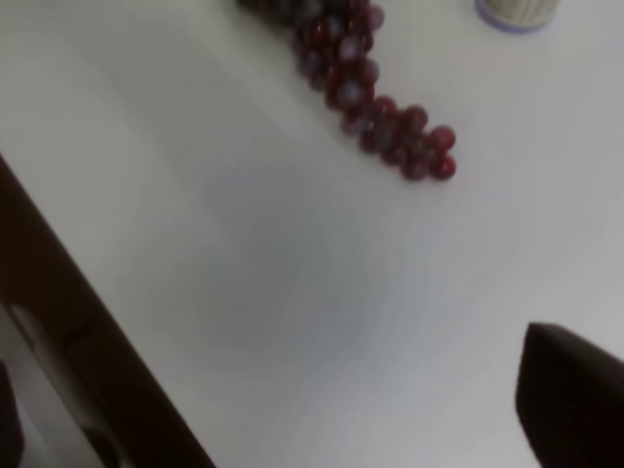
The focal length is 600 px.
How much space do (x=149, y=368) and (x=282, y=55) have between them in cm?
21.6

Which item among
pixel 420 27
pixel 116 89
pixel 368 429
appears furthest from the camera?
pixel 420 27

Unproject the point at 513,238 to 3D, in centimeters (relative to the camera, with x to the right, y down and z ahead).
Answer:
(12.2, -0.5, 37.6)

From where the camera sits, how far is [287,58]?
0.40 metres

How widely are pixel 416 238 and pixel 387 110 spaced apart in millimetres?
81

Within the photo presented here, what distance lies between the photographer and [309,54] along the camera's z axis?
1.190ft

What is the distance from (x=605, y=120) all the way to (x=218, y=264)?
282 mm

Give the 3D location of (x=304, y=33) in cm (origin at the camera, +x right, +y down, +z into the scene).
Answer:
(-0.8, -12.9, 36.3)

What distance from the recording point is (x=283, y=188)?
0.37m

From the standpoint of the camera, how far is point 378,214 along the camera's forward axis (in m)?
0.38

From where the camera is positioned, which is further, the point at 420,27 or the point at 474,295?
the point at 420,27

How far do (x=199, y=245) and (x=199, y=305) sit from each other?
0.119 feet

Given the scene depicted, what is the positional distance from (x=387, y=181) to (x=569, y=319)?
5.39 inches

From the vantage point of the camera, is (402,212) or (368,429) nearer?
(368,429)

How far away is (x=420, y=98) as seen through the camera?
415 mm

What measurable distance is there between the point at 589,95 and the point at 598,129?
2.9cm

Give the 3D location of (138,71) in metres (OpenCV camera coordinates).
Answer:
(-0.114, -0.111, 0.383)

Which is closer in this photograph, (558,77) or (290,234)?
(290,234)

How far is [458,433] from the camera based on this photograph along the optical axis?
32.5 cm

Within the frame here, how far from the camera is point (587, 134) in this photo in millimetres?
410

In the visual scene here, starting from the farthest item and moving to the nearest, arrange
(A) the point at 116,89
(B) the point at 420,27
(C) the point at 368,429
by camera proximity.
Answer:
(B) the point at 420,27 > (A) the point at 116,89 > (C) the point at 368,429

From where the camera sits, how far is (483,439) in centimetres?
32.4

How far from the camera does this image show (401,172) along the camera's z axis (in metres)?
0.38
